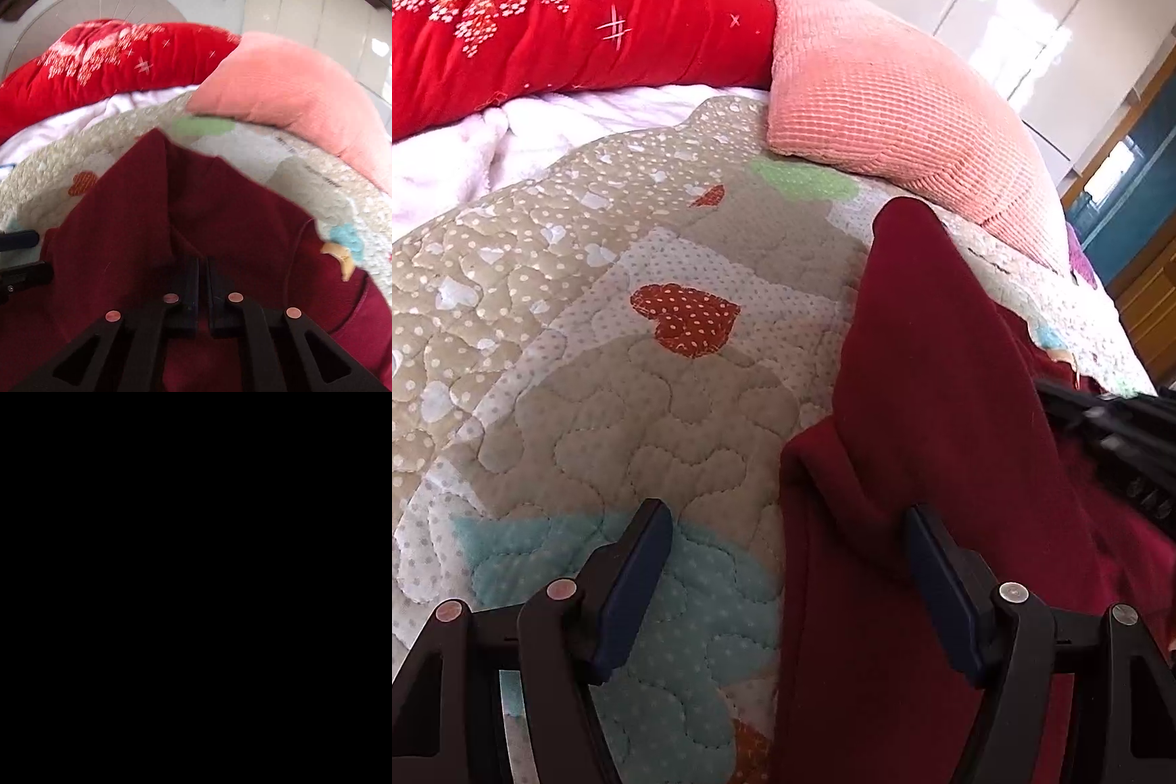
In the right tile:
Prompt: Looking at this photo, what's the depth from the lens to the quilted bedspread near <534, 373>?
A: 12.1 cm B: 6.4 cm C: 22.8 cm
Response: A

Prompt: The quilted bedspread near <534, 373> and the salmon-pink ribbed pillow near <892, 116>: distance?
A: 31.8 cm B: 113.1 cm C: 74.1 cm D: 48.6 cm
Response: A

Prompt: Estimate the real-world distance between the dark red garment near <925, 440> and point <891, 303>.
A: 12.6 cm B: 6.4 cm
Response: B

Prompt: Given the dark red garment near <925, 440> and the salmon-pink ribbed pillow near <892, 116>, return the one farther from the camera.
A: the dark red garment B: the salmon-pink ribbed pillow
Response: B

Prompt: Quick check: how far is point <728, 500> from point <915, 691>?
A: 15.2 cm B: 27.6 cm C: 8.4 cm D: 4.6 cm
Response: C

